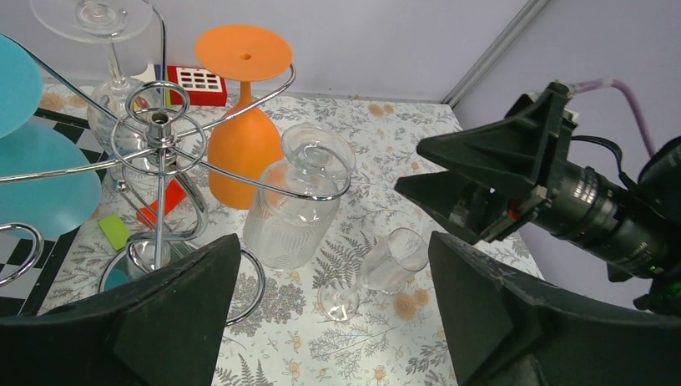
(1) The surface at 630,256 and the surface at 612,312: which is further from the camera?
Solution: The surface at 630,256.
(2) The surface at 376,190 and the surface at 496,271: which is further from the camera?
Solution: The surface at 376,190.
(3) The surface at 587,324 and the surface at 562,150: which is further from the camera?
Solution: The surface at 562,150.
(4) Depth of the surface at 509,176 from the viewer?
Solution: Roughly 23.8 cm.
(5) how far away is the surface at 630,256 from the surface at 509,176
Solution: Roughly 12.1 cm.
(6) I'm wondering how far the surface at 562,150 is from the surface at 587,324.
Solution: Roughly 24.3 cm.
